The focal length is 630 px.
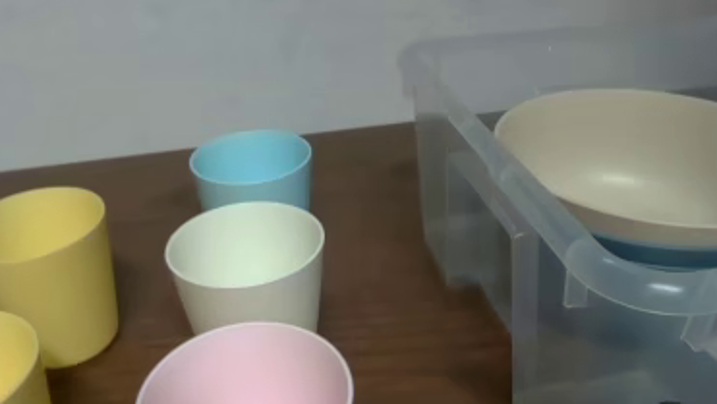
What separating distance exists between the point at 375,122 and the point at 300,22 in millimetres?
123

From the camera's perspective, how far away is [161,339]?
1.187 feet

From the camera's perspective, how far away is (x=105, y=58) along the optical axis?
0.538m

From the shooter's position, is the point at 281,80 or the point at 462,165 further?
the point at 281,80

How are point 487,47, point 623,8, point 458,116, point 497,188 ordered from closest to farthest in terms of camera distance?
point 497,188 < point 458,116 < point 487,47 < point 623,8

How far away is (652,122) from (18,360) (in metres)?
0.382

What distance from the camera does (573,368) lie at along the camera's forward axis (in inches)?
9.52

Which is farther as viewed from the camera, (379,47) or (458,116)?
(379,47)

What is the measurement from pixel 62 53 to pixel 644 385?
1.664 feet

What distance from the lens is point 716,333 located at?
0.661 feet

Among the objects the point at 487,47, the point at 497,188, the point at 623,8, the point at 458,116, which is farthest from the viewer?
the point at 623,8

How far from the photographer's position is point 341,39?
1.890ft

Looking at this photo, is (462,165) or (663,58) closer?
(462,165)

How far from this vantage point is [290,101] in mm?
593

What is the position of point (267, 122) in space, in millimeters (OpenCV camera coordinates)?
(-87, -75, 598)

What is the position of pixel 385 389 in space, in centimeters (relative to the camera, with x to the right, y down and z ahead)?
(1.4, 9.9, 32.9)

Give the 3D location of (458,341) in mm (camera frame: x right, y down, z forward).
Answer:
(57, 80, 361)

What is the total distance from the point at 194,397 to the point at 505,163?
0.509 feet

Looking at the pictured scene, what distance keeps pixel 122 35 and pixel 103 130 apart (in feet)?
0.295

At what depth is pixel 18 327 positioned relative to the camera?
250 millimetres

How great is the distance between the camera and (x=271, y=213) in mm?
332

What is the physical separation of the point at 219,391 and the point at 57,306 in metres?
0.127

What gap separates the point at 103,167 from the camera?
1.844ft
